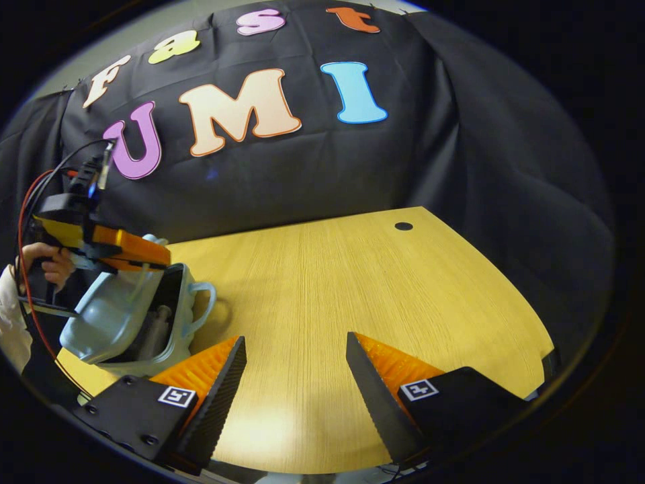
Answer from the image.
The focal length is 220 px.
Question: I want to know how far the spot at (267, 258) is from the wooden counter @ (333, 295). Reply in plain English.
Answer: The segment joining the spot at (267, 258) and the wooden counter @ (333, 295) has a length of 9.7 in.

Question: Work out how far the spot at (256, 347) is from the camera's viewpoint. Reply in plain English.
Answer: Relative to the camera, the spot at (256, 347) sits at a depth of 12.4 in.

Question: What's the additional depth of the wooden counter @ (333, 295) compared with the spot at (187, 382)? Reply in plain English.
Answer: Relative to the spot at (187, 382), the wooden counter @ (333, 295) is further back by 13.9 in.

Question: Can you estimate how far the spot at (364, 389) is from the spot at (267, 170)? Reply in plain English.
Answer: Between the spot at (267, 170) and the spot at (364, 389), the distance is 27.0 in.

Question: Distance of the spot at (157, 300) from the lens? Reply in plain English.
Answer: The distance between the lens and the spot at (157, 300) is 15.8 in.

Question: What's the distance between the spot at (431, 148) and the spot at (157, 300)? Reply in plain English.
Answer: The straight-line distance between the spot at (431, 148) and the spot at (157, 300) is 40.6 in.

Question: which is nearer, the spot at (364, 389) or the spot at (267, 258)
Reply in plain English.
Answer: Comparing the spot at (364, 389) with the spot at (267, 258), the nearer to the camera is the spot at (364, 389).

